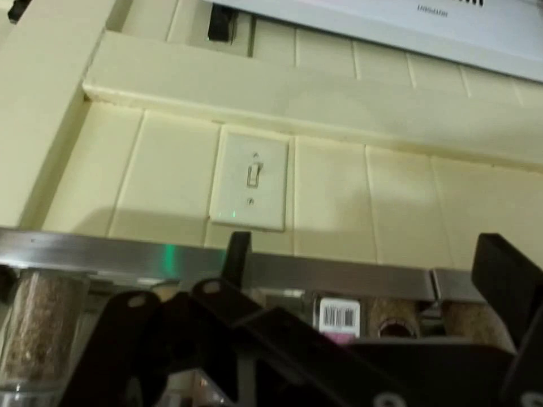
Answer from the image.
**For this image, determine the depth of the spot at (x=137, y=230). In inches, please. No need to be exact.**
15 inches.

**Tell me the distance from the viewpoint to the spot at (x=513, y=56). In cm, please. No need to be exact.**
59 centimeters.

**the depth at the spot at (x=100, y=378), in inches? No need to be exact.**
3 inches.

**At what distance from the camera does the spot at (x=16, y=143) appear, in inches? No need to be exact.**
15 inches.

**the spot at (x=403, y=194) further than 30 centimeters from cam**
Yes.

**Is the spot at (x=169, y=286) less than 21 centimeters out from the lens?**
No.

